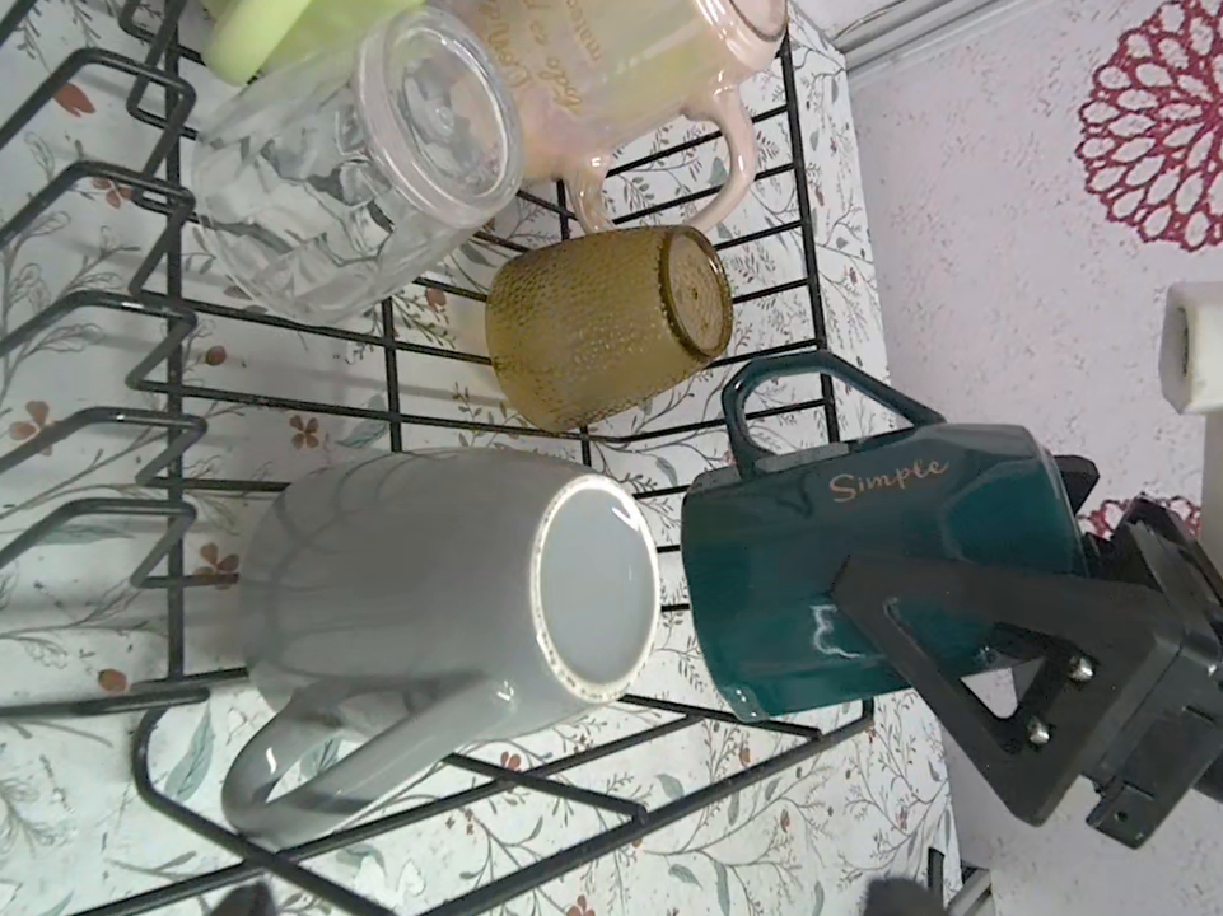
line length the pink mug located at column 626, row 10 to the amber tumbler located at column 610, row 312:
9.9 cm.
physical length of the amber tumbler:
10.1 cm.
